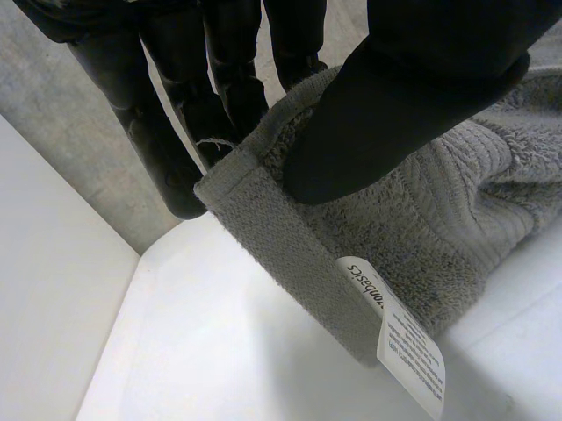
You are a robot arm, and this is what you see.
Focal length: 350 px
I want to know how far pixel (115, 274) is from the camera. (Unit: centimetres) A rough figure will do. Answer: It's 54 centimetres away.
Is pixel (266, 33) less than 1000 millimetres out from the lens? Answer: Yes.
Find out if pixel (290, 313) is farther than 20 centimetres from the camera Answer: Yes.
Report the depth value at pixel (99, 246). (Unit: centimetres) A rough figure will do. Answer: 56 centimetres, roughly.
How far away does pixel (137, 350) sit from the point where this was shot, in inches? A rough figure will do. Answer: 14 inches or so.
